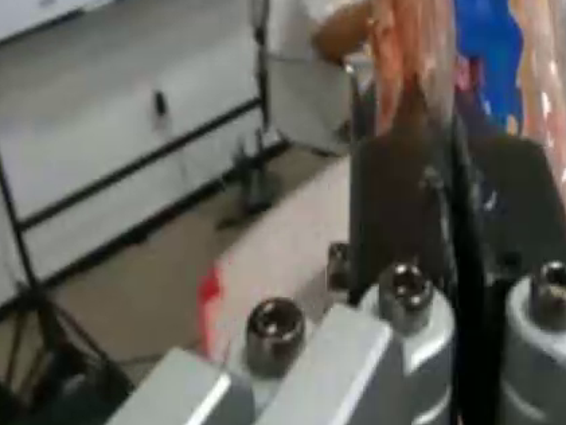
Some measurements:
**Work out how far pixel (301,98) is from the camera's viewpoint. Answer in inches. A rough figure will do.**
Roughly 85 in from the viewpoint.

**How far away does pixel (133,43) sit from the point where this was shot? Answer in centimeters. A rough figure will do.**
Its depth is about 301 cm.

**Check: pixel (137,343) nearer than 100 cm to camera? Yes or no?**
No

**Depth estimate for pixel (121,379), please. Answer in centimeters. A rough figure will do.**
It's about 218 cm away.

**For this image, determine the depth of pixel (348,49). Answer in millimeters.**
It's 1865 mm away.

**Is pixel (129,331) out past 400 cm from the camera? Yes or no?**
No

